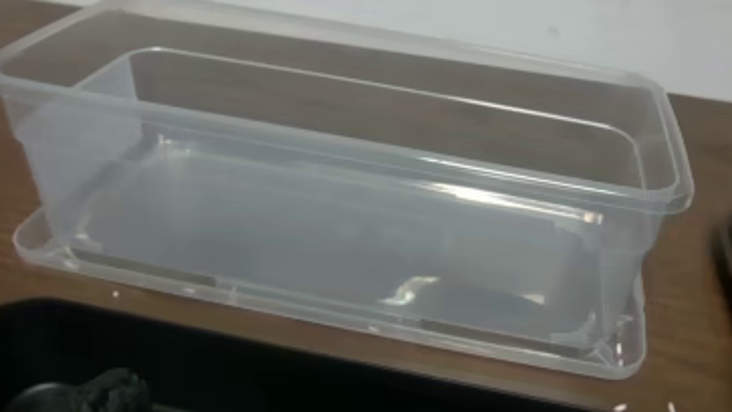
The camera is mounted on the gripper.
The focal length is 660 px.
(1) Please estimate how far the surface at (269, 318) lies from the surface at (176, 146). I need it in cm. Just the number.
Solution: 9.5
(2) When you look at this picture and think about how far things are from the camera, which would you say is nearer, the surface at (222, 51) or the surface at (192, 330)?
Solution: surface at (192, 330)
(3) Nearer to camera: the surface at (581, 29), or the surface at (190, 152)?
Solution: surface at (190, 152)
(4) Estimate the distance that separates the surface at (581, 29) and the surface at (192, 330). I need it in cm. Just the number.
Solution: 44.0
